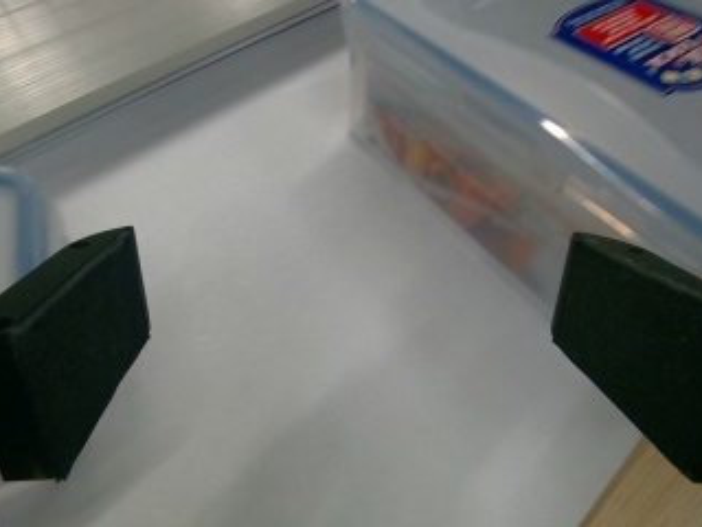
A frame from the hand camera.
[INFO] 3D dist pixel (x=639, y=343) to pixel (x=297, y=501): 100 mm.
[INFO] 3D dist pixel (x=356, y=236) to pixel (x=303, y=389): 70 mm.
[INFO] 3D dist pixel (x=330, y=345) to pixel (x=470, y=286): 59 mm.
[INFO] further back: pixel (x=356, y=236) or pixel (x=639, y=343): Pixel (x=356, y=236).
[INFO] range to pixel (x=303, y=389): 157 mm.
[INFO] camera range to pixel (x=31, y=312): 65 mm.
